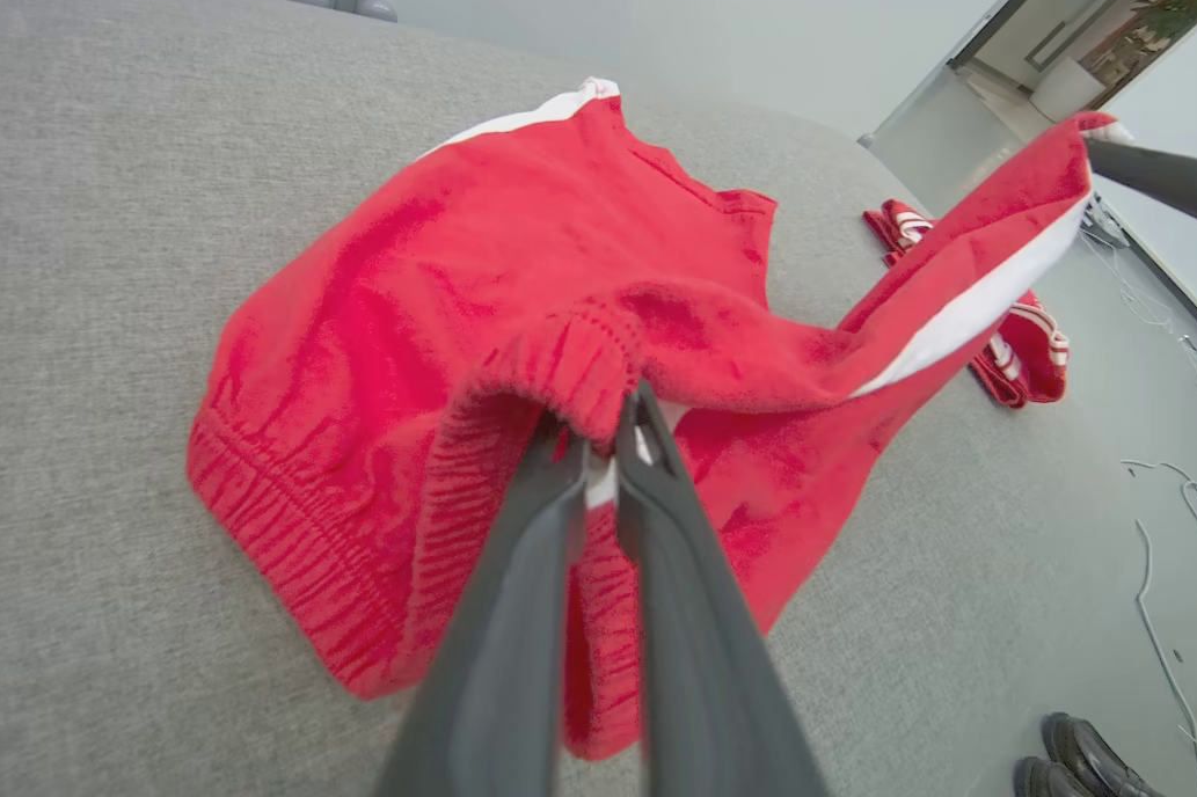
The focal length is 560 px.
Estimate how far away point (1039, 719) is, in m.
0.269
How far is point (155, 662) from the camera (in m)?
0.124
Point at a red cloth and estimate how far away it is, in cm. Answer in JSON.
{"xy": [1017, 366], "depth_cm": 38.9}
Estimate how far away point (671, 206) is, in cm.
32.0
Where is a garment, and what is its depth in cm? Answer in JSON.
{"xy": [539, 273], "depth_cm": 23.2}
